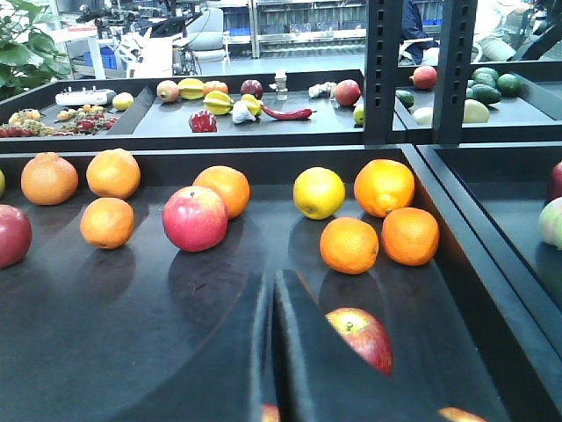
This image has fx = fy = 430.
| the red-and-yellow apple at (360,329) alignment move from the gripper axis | Right 8.2 cm / down 17.5 cm. |
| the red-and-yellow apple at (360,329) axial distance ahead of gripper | 20.2 cm. |
